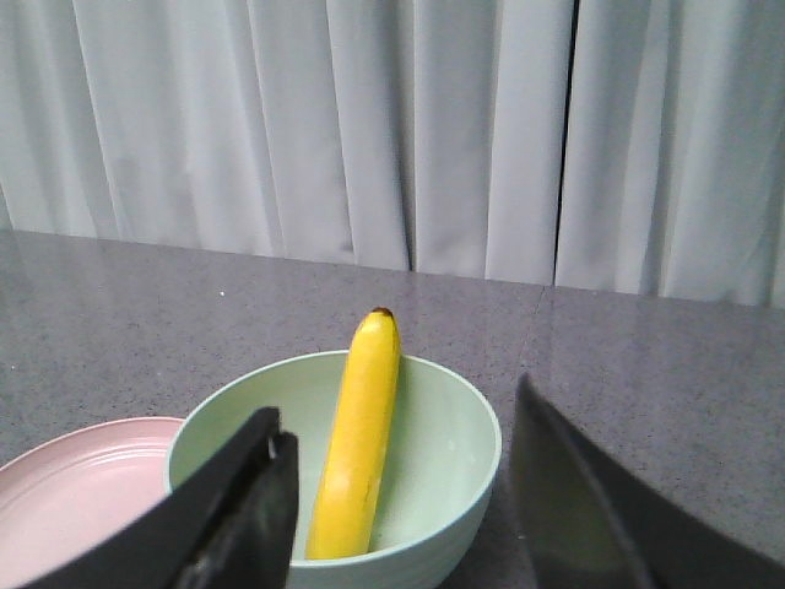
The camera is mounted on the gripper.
Please determine the vector pointing from the gripper's fingertips to the banana, with components in centimetres along the camera axes (x right, y down, z forward).
(-2.9, 10.6, 25.1)

